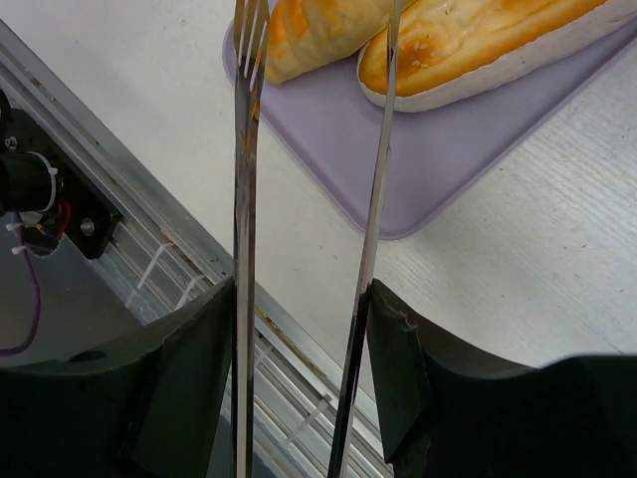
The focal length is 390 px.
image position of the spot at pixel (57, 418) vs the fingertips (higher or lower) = lower
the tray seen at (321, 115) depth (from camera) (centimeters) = 30.2
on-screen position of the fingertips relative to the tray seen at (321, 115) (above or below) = below
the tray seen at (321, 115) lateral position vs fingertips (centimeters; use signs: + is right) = 0.7
